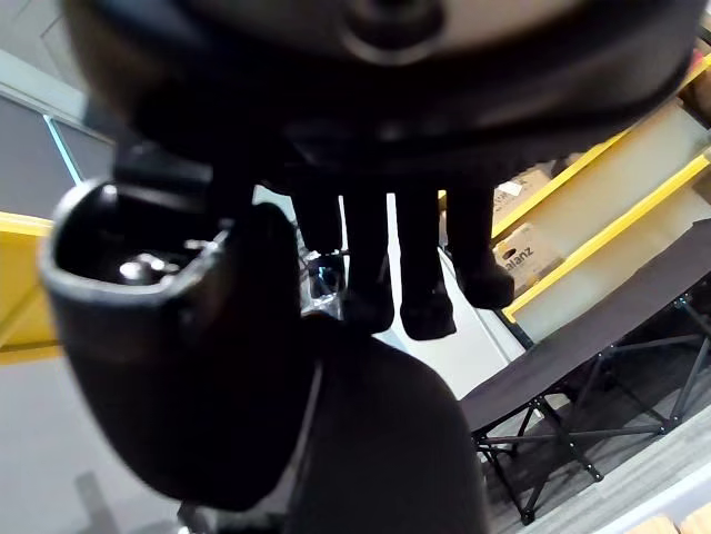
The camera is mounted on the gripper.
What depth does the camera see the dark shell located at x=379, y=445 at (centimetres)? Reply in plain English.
The dark shell located at x=379, y=445 sits 6.7 cm from the camera.
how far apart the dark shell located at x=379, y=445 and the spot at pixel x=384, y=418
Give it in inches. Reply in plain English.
Going straight from the dark shell located at x=379, y=445 to the spot at pixel x=384, y=418 covers 0.2 in.
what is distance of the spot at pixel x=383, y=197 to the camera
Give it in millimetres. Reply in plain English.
The spot at pixel x=383, y=197 sits 99 mm from the camera.
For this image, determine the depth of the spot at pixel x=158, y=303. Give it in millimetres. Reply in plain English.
The spot at pixel x=158, y=303 lies at roughly 51 mm from the camera.
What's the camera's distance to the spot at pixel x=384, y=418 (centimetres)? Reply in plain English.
The spot at pixel x=384, y=418 is at a depth of 7.0 cm.
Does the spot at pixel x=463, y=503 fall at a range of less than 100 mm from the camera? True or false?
true
